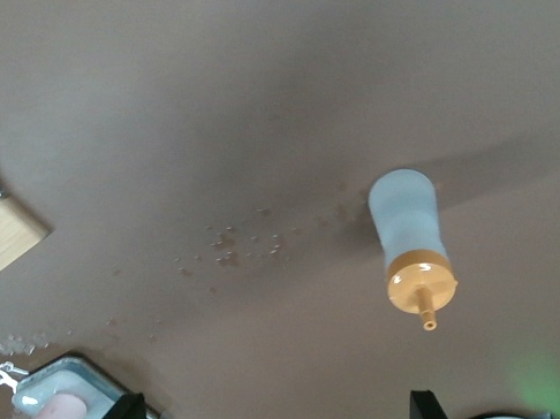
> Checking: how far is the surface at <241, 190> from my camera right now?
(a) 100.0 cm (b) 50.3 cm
b
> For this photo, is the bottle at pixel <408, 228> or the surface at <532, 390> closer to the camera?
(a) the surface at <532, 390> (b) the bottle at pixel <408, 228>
b
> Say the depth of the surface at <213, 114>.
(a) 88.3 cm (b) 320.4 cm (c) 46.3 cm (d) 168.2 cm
c
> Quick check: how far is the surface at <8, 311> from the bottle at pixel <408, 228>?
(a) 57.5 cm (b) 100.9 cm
a
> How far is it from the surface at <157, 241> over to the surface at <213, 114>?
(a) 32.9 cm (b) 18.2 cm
b
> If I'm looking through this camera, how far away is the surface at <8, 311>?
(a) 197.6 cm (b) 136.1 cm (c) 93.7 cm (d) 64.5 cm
d
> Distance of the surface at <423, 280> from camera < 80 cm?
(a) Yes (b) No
a
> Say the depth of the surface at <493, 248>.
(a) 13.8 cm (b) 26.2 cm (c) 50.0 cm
c
